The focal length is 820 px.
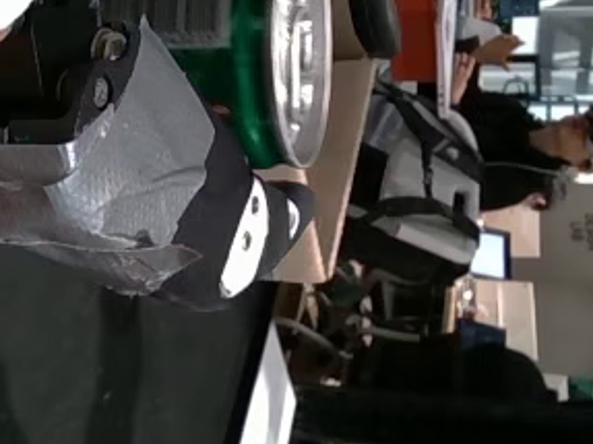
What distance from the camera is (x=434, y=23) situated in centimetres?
138.7

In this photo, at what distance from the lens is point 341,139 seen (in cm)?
48.3

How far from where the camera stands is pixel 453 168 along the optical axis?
7.317 ft

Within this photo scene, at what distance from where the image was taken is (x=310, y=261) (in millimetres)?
361

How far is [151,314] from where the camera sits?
423 mm

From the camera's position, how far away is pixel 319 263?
1.193 ft

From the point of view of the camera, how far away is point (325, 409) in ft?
2.47
